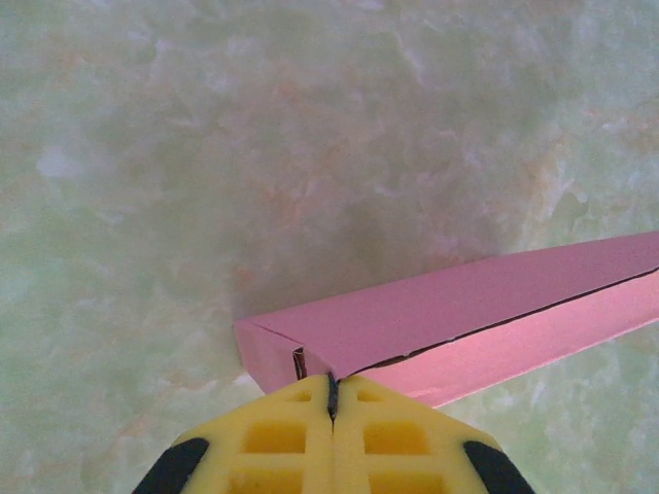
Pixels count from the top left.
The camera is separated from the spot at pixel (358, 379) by nine centimetres.
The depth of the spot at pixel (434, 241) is twenty-eight centimetres.
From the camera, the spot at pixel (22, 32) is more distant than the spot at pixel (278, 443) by thirteen centimetres.
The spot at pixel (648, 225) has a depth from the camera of thirty-seven centimetres.
